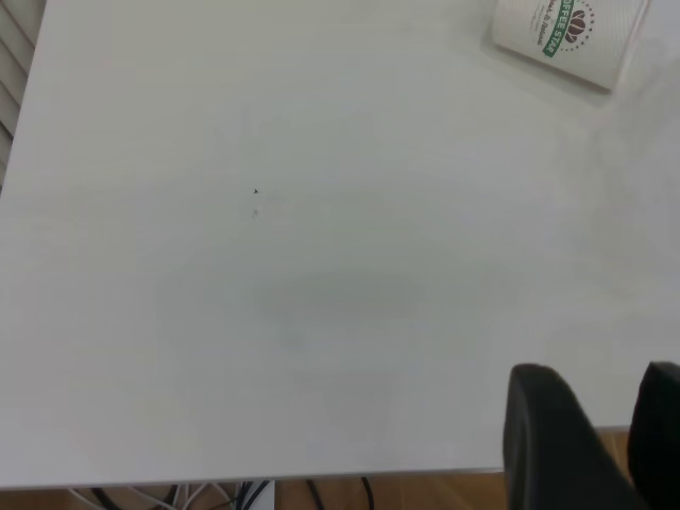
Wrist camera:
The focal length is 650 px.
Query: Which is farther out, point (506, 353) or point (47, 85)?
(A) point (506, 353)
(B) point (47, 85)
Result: B
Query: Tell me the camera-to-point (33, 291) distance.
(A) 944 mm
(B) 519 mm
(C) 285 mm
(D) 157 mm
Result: B
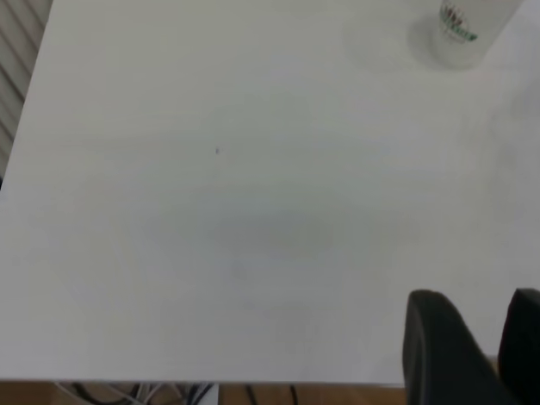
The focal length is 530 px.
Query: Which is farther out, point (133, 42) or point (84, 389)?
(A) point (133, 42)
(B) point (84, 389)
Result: B
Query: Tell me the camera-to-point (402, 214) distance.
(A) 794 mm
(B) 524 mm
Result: B
